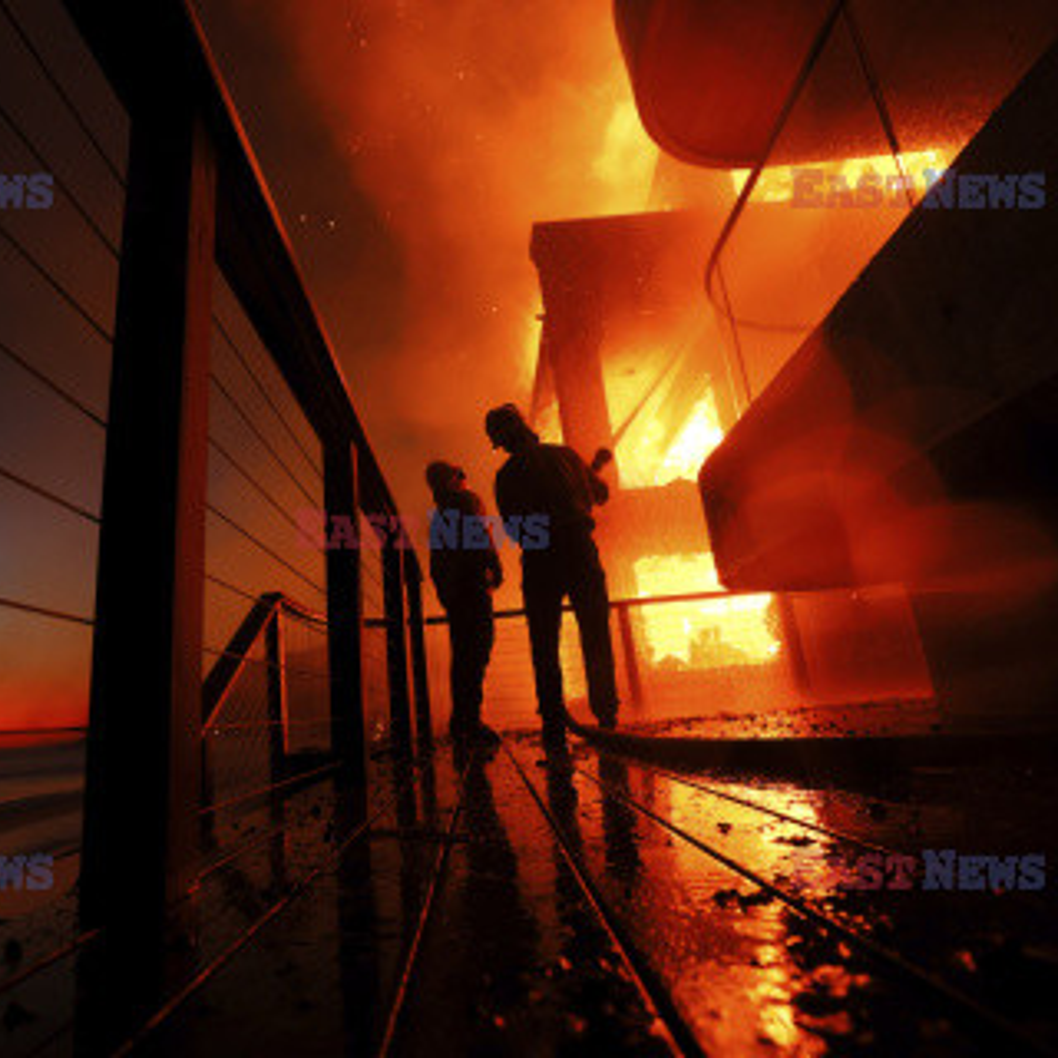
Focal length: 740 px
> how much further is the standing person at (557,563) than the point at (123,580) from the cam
1.97 m
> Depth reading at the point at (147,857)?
1.50 m
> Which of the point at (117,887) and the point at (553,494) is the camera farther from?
the point at (553,494)
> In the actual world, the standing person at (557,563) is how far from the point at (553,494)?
0.34 m
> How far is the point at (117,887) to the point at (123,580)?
0.62 m
